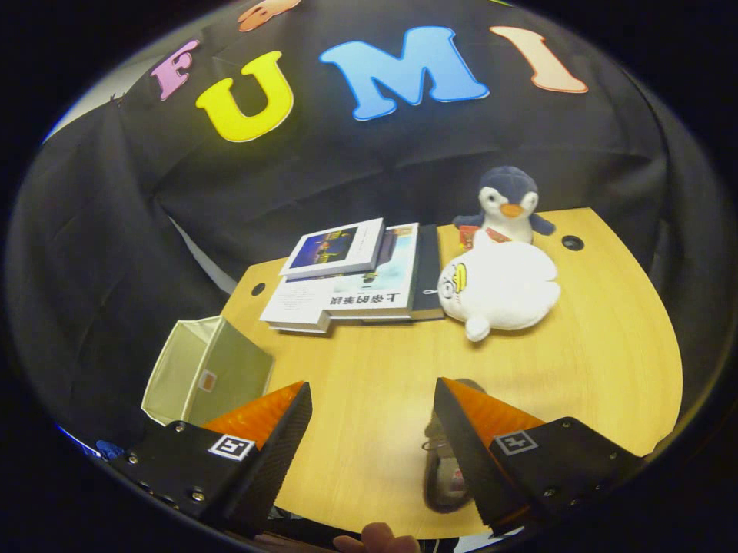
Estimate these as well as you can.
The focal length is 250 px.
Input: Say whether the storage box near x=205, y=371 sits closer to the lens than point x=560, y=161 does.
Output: Yes
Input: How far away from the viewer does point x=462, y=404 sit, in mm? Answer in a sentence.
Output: Relative to the camera, point x=462, y=404 sits at a depth of 104 millimeters.
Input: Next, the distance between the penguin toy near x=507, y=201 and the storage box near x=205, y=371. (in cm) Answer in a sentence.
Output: Measured in 3D, the distance from the penguin toy near x=507, y=201 to the storage box near x=205, y=371 is 57.5 centimeters.
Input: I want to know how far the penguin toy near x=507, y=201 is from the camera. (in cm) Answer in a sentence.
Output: In camera coordinates, the penguin toy near x=507, y=201 has a depth of 33.6 centimeters.
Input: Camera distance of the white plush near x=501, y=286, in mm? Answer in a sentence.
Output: The range from the camera to the white plush near x=501, y=286 is 326 millimeters.
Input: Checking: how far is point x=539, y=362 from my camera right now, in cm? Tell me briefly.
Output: Measured from the camera, point x=539, y=362 is 30.6 centimeters away.
